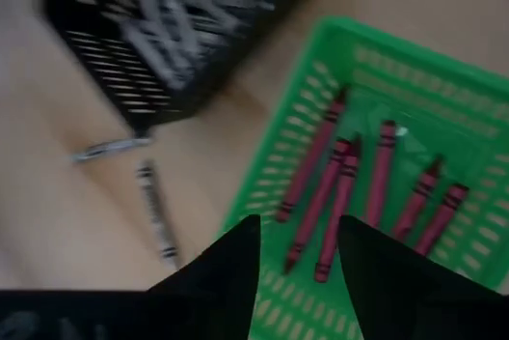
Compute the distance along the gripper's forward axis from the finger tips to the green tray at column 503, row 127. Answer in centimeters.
4.7 cm

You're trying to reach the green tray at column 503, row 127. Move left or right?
Right

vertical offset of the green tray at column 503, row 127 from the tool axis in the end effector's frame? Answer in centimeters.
Up by 2.8 cm

